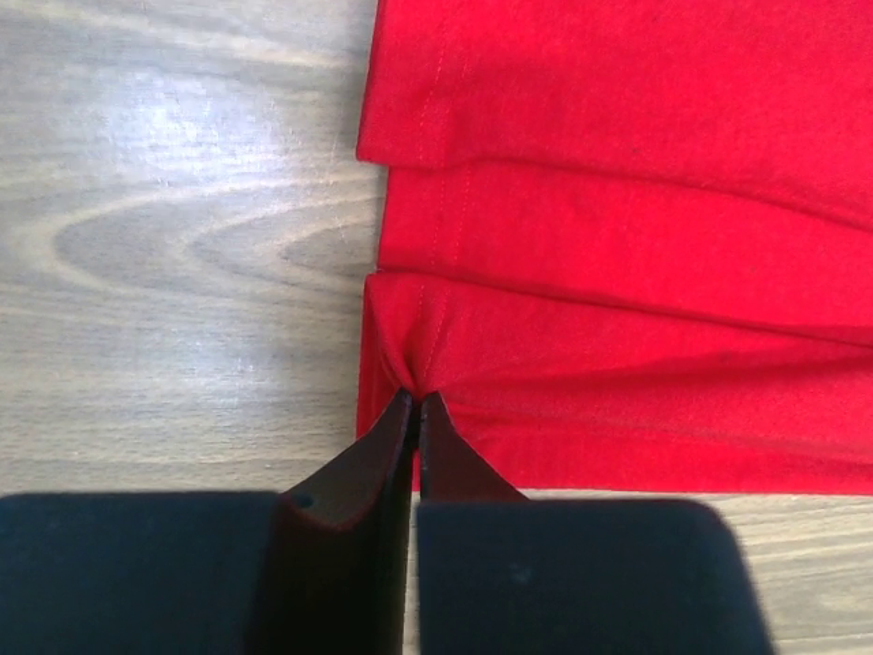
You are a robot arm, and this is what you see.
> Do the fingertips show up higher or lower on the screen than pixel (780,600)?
higher
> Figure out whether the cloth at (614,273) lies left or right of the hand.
right
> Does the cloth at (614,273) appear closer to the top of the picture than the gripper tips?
yes
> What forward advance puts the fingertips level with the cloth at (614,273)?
1.3 inches
